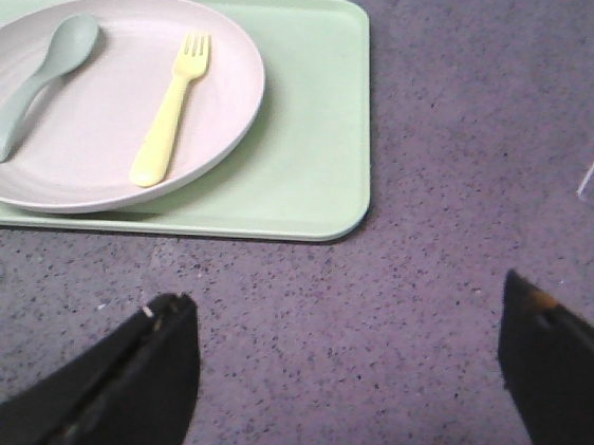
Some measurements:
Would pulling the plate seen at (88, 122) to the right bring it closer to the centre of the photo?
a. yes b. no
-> a. yes
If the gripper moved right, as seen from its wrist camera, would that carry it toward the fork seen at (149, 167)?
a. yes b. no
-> b. no
